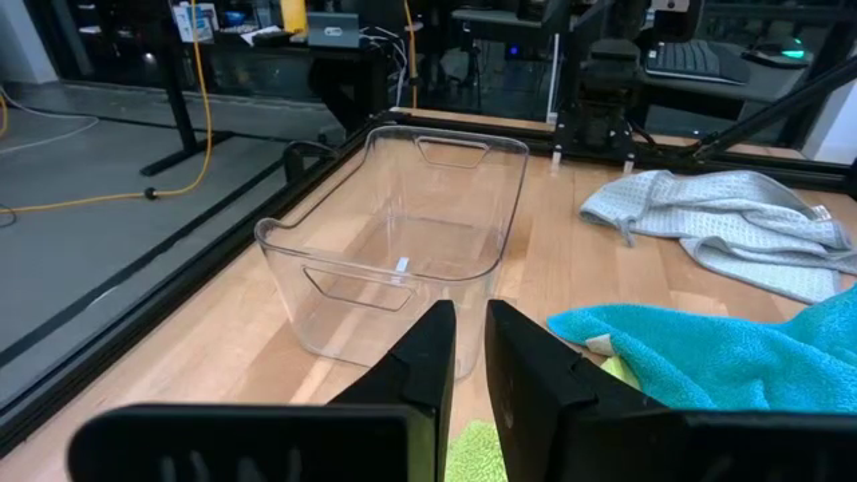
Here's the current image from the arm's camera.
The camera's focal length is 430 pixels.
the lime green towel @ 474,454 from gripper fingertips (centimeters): 16
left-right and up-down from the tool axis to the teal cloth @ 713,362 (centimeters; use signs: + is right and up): [20, -14]
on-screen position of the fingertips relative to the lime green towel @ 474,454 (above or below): above
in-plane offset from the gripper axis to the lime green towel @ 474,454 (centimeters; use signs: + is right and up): [1, -13]
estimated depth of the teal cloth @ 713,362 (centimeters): 33
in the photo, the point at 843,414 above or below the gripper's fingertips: below
